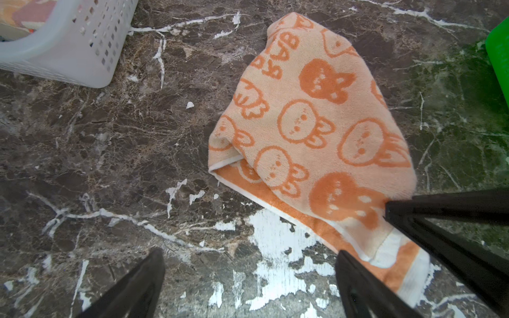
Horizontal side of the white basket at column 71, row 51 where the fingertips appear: right
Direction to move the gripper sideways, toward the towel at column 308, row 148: right.
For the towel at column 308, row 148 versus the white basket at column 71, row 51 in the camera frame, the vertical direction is down.
